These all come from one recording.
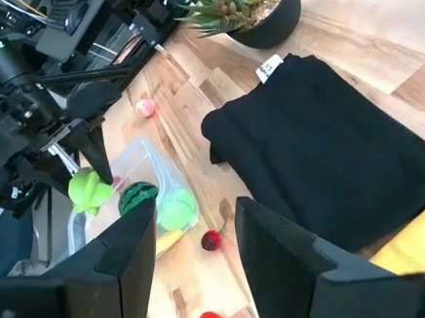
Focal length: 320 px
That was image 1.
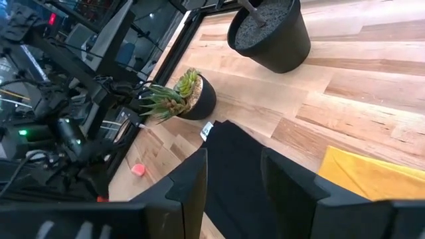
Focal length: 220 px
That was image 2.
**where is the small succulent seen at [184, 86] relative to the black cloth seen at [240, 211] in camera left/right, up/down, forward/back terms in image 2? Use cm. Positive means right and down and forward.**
-10.0, -20.2, +13.9

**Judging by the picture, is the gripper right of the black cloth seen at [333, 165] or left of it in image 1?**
left

